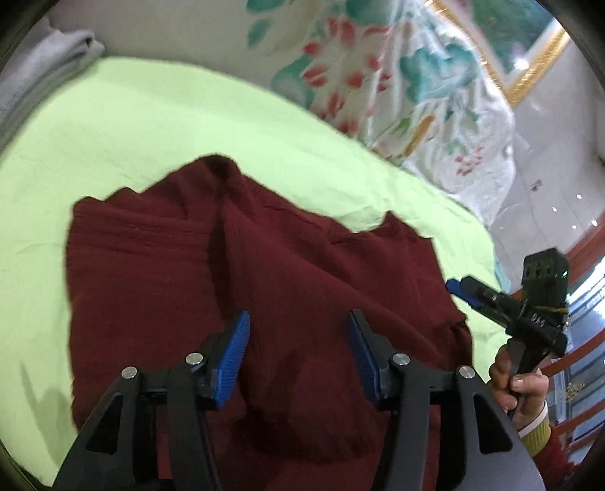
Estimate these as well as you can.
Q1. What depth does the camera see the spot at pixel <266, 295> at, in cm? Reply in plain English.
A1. The distance between the lens and the spot at pixel <266, 295> is 15.3 centimeters.

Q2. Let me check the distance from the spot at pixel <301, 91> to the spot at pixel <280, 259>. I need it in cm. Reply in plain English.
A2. A straight line from the spot at pixel <301, 91> to the spot at pixel <280, 259> would be 32.7 centimeters long.

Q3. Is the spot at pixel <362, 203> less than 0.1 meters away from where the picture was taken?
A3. nope

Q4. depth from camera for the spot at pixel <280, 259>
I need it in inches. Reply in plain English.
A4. Relative to the camera, the spot at pixel <280, 259> sits at a depth of 6.5 inches.

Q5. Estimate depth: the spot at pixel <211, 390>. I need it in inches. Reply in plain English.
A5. Measured from the camera, the spot at pixel <211, 390> is 2.5 inches away.

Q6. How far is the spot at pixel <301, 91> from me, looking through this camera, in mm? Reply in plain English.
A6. Measured from the camera, the spot at pixel <301, 91> is 331 millimeters away.

